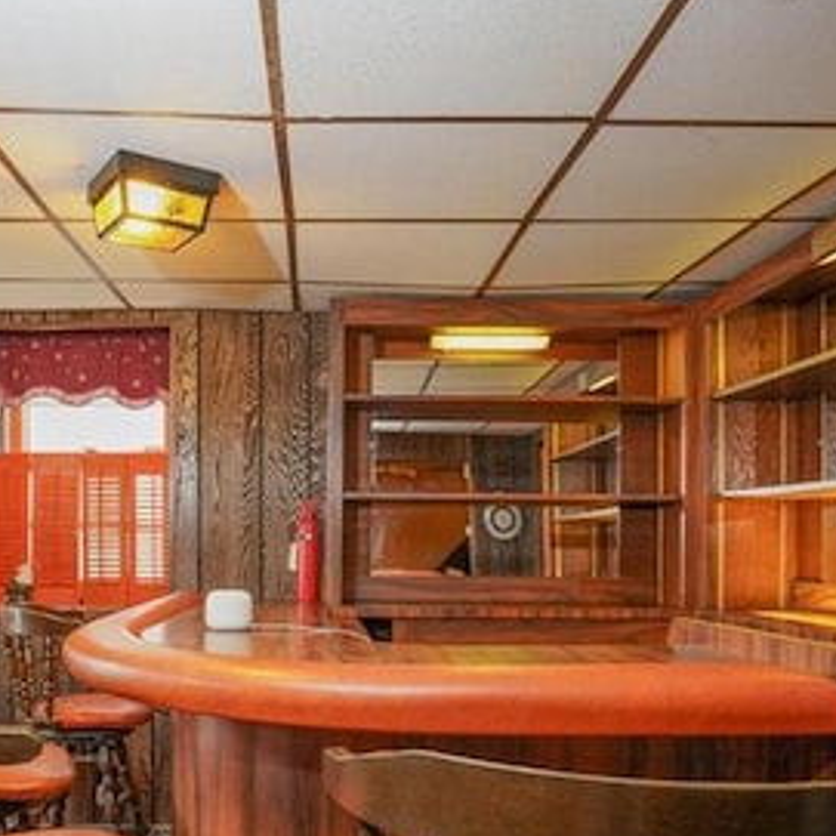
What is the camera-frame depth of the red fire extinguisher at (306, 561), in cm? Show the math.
Edge pixels: (309, 499), (305, 609)
Actual span parallel to the image plane ≈ 41.3 cm
Span in the image = √((309 - 305)² + (609 - 499)²) = 110 px
Focal length ≈ 940 px
Depth = focal length × actual span / span in the image = 940 × 41.3 / 110 = 352.9 cm
